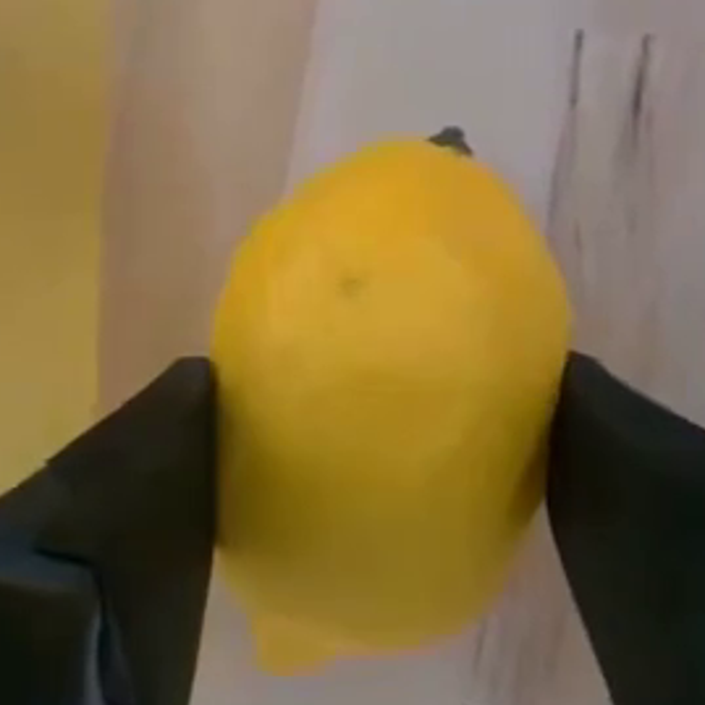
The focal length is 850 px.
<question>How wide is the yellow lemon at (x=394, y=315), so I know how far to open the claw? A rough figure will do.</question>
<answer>0.04 m</answer>
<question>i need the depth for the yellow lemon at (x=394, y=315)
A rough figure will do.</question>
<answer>0.09 m</answer>
